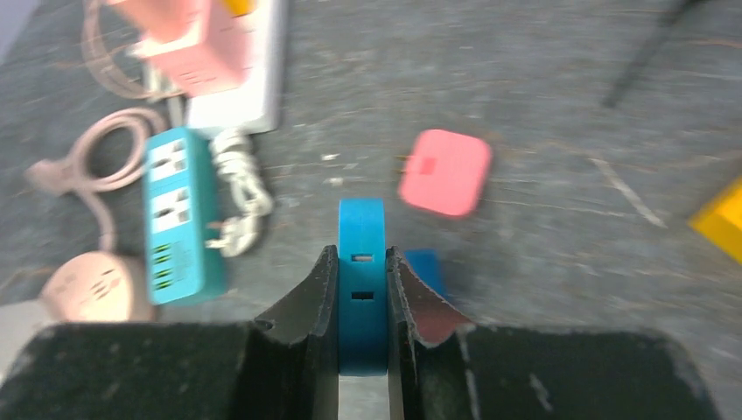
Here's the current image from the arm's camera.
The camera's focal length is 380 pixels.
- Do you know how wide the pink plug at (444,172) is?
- Roughly 6.2 centimeters
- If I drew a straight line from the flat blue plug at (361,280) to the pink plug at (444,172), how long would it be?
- Roughly 18.2 centimeters
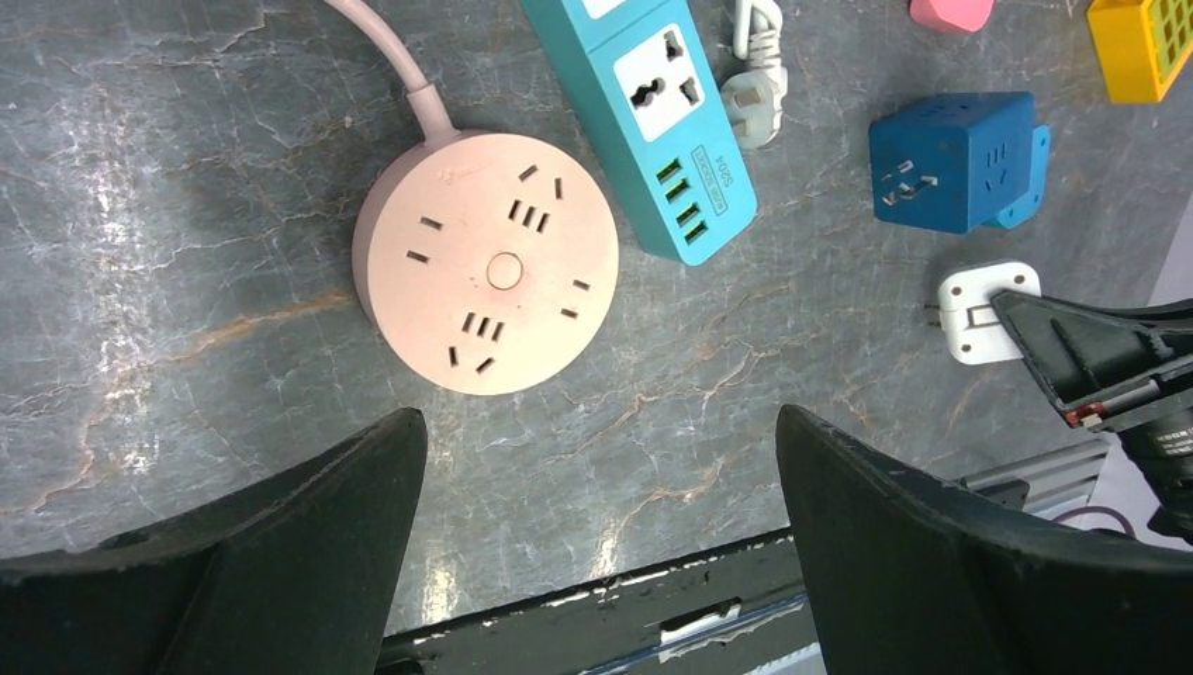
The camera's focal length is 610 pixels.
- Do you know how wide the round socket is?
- Roughly 10.2 centimeters
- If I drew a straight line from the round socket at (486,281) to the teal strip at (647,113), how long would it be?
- Roughly 9.2 centimeters
